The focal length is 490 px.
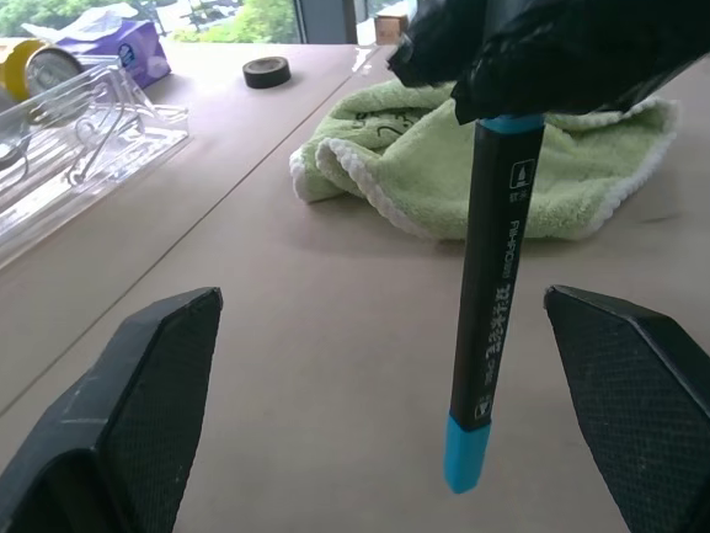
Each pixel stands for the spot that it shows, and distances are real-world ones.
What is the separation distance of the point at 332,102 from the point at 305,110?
2.5 centimetres

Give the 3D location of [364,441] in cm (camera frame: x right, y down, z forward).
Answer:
(0.4, 6.5, 17.9)

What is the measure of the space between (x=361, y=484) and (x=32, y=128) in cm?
29.5

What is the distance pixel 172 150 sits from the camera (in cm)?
38.7

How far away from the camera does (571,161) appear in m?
0.29

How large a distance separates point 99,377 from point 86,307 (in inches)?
8.79

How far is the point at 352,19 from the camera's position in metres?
1.05

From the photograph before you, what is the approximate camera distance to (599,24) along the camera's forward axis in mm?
64

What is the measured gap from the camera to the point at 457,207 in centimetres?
25.9

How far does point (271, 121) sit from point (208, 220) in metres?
0.14

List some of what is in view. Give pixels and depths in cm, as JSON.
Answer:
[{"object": "slim blue-ended pen", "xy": [490, 314], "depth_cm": 11.3}]

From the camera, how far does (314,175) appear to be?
0.968 ft

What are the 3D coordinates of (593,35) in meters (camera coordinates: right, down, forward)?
(0.031, -0.030, 0.064)

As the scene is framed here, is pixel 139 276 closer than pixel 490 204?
No

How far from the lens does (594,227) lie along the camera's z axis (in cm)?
25.3

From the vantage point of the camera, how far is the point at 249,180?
33.9 centimetres
